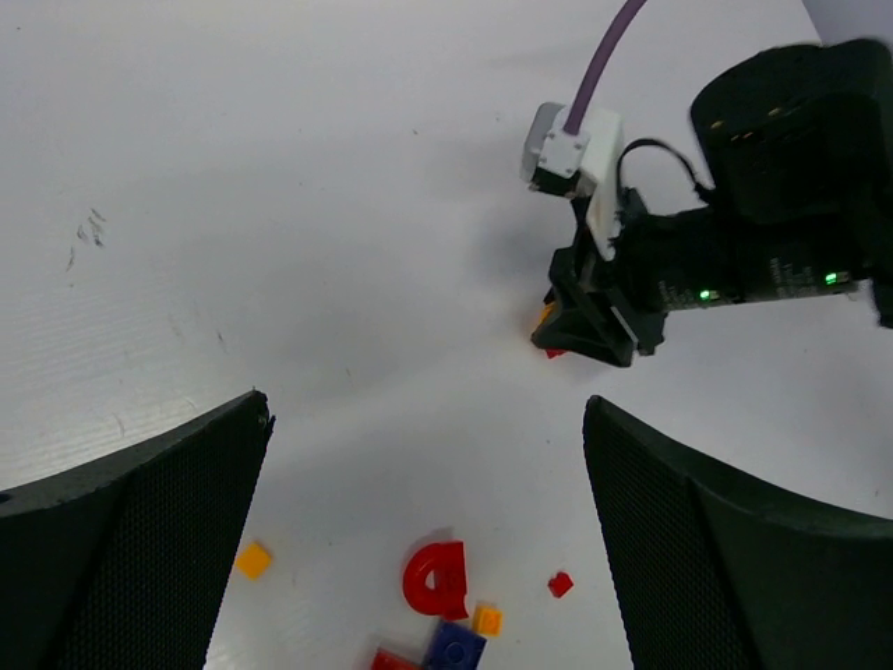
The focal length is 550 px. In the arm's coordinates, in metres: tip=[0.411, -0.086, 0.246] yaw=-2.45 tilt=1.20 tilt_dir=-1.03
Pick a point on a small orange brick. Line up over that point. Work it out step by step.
Small orange brick: at (256, 559)
Where the gripper would land: (315, 458)
Offset right in the picture: about -0.032 m
Offset up in the picture: about -0.062 m
Picture right, in the arm's axes = (cos(yaw), sin(yaw)) = (cos(-2.45), sin(-2.45)) = (-0.770, -0.638)
Picture up, in the arm's axes = (-sin(yaw), cos(yaw)) = (0.638, -0.770)
Move = offset right * picture right + offset up * picture up = -0.032 * (-0.770, -0.638) + (-0.062) * (0.638, -0.770) = (-0.015, 0.068) m
Goal = tip + move = (0.411, -0.086) + (-0.015, 0.068) = (0.396, -0.018) m
Distance to move = sqrt((-0.015)^2 + 0.068^2) = 0.070 m
Lined up before moving (within 0.02 m)? 0.070 >= 0.02, so no
